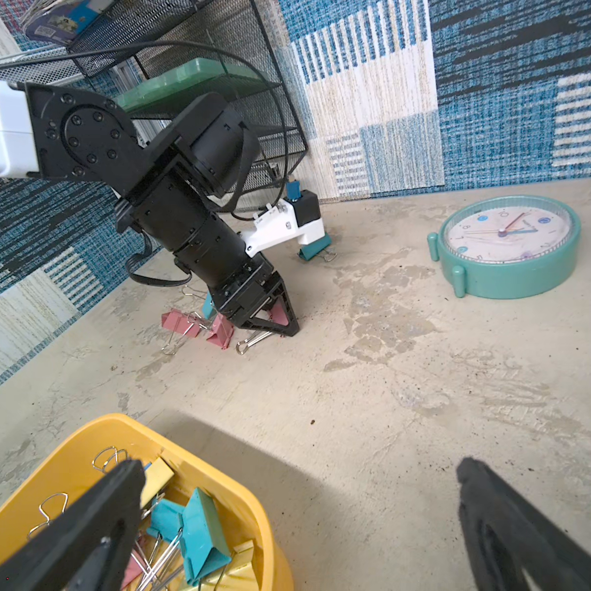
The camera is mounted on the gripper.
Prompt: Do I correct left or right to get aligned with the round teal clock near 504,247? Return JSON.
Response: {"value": "right"}

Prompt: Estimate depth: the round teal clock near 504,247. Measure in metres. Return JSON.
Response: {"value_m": 0.331}

